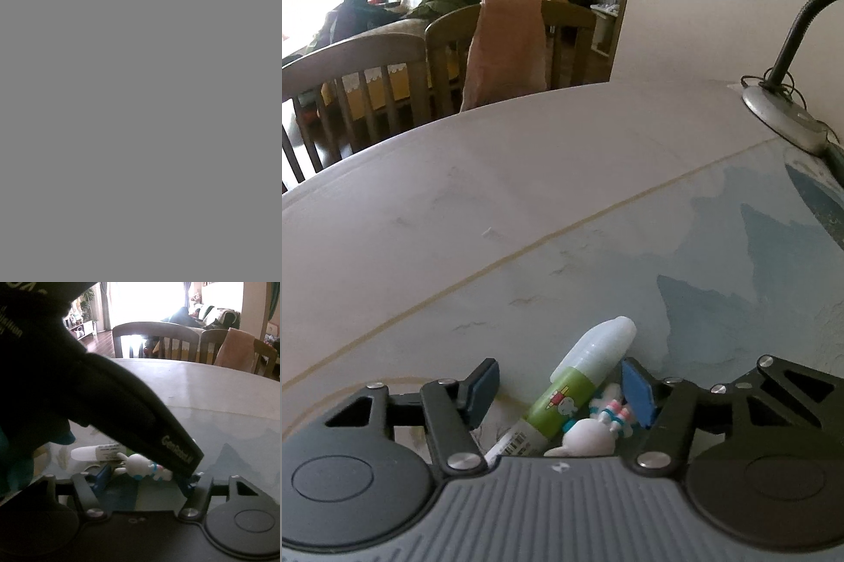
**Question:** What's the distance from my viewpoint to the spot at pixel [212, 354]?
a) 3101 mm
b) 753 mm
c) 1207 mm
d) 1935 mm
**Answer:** b

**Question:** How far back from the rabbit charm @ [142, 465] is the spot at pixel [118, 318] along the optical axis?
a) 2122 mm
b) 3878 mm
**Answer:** b

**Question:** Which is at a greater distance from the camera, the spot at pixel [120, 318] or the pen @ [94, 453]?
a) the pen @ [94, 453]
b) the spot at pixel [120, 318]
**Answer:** b

